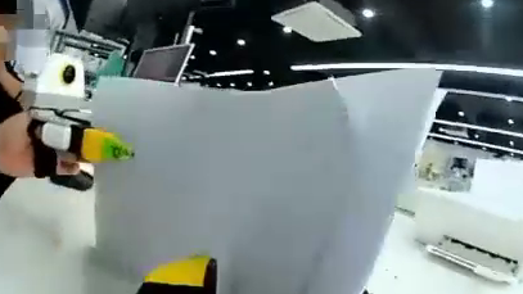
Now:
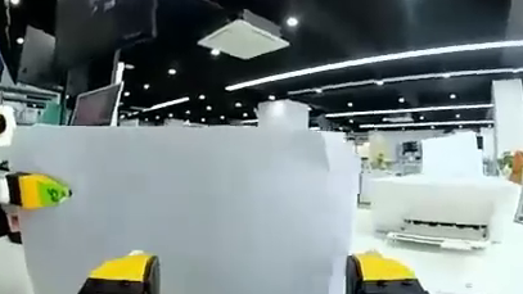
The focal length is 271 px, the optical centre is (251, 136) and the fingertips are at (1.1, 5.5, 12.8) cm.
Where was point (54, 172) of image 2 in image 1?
[117, 128]
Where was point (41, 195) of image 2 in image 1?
[103, 150]
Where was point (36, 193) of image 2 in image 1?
[99, 147]
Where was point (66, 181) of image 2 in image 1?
[129, 140]
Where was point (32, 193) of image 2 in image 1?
[95, 146]
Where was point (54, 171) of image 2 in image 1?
[117, 127]
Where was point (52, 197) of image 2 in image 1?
[114, 153]
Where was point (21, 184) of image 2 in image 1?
[85, 135]
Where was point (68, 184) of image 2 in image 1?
[131, 143]
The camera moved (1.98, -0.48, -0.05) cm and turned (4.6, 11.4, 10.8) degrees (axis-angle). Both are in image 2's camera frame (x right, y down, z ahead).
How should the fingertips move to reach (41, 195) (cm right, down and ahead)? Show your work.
In image 1: (103, 150)
Lens distortion: too large to triangulate
Depth by eye ≈ 17.1 cm
Right of the camera ≈ -17.4 cm
Down from the camera ≈ 5.0 cm
From the fingertips = (right, down, depth) - fingertips = (-17.4, 5.0, 17.1) - (1.1, 5.5, 12.8) = (-18.5, -0.5, 4.3) cm
Would closing now pinch that exact spot? no
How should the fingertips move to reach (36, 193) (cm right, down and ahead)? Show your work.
In image 1: (99, 147)
Lens distortion: too large to triangulate
Depth by eye ≈ 16.9 cm
Right of the camera ≈ -17.8 cm
Down from the camera ≈ 4.8 cm
From the fingertips = (right, down, depth) - fingertips = (-17.8, 4.8, 16.9) - (1.1, 5.5, 12.8) = (-18.9, -0.7, 4.1) cm
Would closing now pinch that exact spot? no
